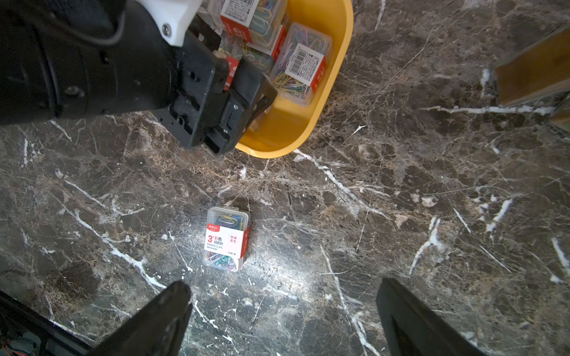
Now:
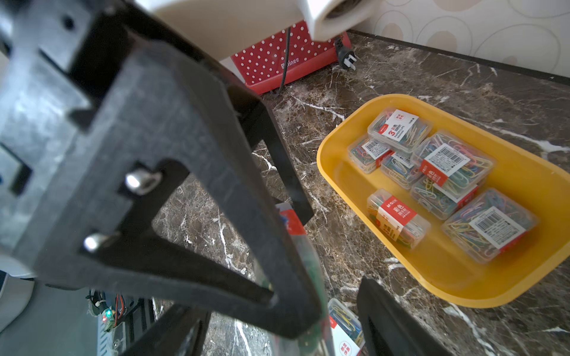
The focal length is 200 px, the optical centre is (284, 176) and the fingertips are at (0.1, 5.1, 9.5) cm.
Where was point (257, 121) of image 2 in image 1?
out of view
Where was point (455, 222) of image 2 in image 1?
[277, 77]
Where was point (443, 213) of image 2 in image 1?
[265, 72]
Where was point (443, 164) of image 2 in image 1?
[239, 12]
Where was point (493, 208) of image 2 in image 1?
[298, 45]
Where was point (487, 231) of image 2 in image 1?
[299, 72]
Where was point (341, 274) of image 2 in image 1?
[213, 182]
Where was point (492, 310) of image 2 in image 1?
[322, 139]
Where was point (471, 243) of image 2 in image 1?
[293, 91]
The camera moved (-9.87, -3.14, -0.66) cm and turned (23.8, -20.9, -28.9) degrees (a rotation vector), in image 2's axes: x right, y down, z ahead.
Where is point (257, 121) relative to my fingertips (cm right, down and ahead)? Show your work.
Match in image 1: out of view, so can't triangulate
Depth by eye ≈ 13.0 cm
Right of the camera ≈ -1.7 cm
Down from the camera ≈ -3.4 cm
From the fingertips = (right, down, depth) − fingertips = (-1.7, -3.4, 13.0) − (0.1, 5.1, 9.5) = (-1.8, -8.5, 3.5) cm
Between the fingers? no
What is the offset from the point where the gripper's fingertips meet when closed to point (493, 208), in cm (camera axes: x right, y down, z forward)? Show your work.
Match in image 1: (298, 45)
Lens distortion: small
Without the rotation = (298, 45) rotated by (-23.8, 20.9, 28.9) degrees = (410, 170)
Parallax in x = 410 − 493 = -83 px
Pixels from centre = 410 − 284 = 126 px
Depth = (focal length × move right − pixels from centre × move ahead) / parallax = (200 × (-9.87) − 126 × (-0.66)) / (-83) = (-1974 − (-83.16)) / (-83) = -1890.84 / (-83) = 22.8 cm
Right of the camera ≈ 24.0 cm
Down from the camera ≈ 3.3 cm
From the fingertips = (right, down, depth) − fingertips = (24.0, 3.3, 22.8) − (0.1, 5.1, 9.5) = (23.9, -1.8, 13.3) cm
Between the fingers? no
